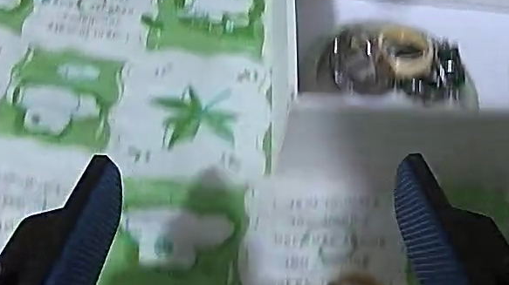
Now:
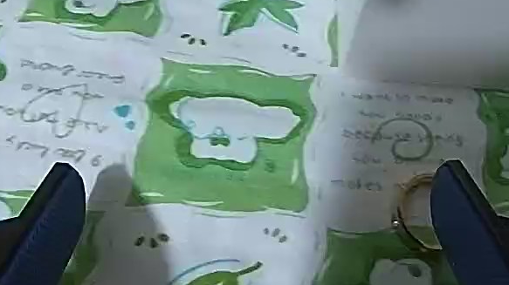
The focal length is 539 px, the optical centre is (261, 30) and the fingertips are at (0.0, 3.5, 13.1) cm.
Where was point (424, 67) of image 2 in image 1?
[350, 176]
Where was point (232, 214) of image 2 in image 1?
out of view
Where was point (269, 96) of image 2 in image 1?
[207, 206]
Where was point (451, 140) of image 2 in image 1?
[375, 243]
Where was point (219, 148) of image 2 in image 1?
[163, 255]
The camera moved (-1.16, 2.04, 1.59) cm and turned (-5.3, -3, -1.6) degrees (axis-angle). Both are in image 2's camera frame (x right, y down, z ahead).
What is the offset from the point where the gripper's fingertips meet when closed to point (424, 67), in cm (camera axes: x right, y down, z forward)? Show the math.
Match in image 1: (350, 176)
Lens distortion: small
Corrected for the turn = (350, 176) rotated by (5.3, 3, 1.6) degrees = (374, 128)
Disparity in y = 128 - 67 = 61 px
Pixels from centre = 128 - 30 = 98 px
Depth = (focal length * move down - pixels from centre * move ahead) / disparity = (539 * 2.04 - 98 * 1.59) / 61 = (1099.56 - 155.82) / 61 = 943.74 / 61 = 15.5 cm
Right of the camera: about 4.9 cm
Down from the camera: about 1.1 cm
From the fingertips = (right, down, depth) - fingertips = (4.9, 1.1, 15.5) - (0.0, 3.5, 13.1) = (4.9, -2.4, 2.4) cm
If I closed now, would that point be between the fingertips? no
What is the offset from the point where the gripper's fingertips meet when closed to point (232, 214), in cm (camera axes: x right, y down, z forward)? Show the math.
Match in image 1: out of view, so can't triangulate
Depth: about 12.5 cm
Right of the camera: about -0.7 cm
Down from the camera: about 4.5 cm
From the fingertips = (right, down, depth) - fingertips = (-0.7, 4.5, 12.5) - (0.0, 3.5, 13.1) = (-0.7, 1.0, -0.6) cm
If I closed now, would that point be between the fingertips? yes
